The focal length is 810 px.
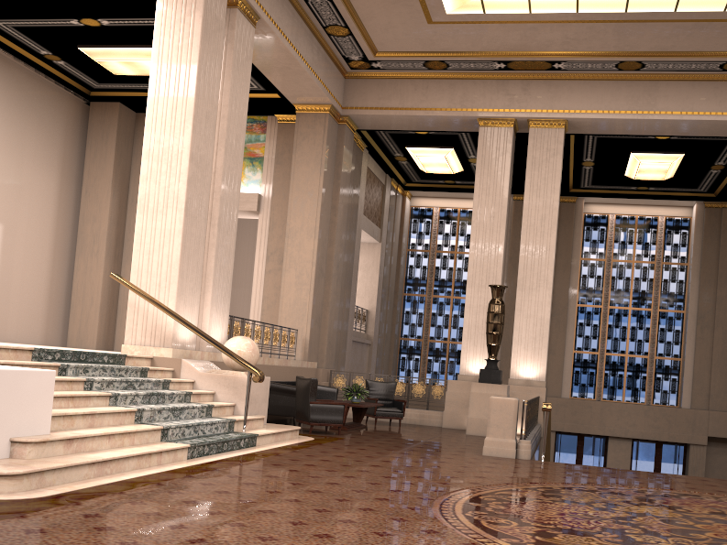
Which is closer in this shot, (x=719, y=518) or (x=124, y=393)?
(x=719, y=518)

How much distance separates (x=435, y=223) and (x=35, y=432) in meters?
18.8

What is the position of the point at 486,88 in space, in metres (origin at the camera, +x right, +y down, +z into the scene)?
(2.50, -3.73, 16.70)

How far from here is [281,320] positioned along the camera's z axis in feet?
54.2

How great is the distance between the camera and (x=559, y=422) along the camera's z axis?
2166cm

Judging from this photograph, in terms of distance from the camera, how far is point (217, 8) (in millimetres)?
11746

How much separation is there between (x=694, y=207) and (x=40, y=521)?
69.0 feet

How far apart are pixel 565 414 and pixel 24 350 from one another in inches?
645

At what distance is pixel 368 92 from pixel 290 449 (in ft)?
32.0

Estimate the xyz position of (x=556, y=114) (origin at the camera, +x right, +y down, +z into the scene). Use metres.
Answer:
(3.84, -3.13, 16.28)

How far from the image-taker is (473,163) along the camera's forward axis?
20862 mm

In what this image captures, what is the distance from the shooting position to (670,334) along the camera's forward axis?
875 inches

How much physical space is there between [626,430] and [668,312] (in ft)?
11.9

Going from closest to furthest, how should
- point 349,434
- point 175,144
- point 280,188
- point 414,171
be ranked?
point 175,144
point 349,434
point 280,188
point 414,171

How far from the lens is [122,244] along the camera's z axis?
1838 cm

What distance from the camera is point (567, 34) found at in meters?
14.8

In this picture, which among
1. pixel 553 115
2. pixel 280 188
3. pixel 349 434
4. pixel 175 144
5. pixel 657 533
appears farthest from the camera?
pixel 280 188

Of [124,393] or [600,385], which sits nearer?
[124,393]

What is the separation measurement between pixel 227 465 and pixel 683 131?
41.2ft

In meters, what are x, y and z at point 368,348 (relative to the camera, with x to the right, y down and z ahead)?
(0.12, 2.03, 21.48)

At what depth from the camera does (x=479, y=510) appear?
244 inches

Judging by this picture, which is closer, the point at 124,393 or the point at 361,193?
the point at 124,393

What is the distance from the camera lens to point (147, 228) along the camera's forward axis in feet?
36.4
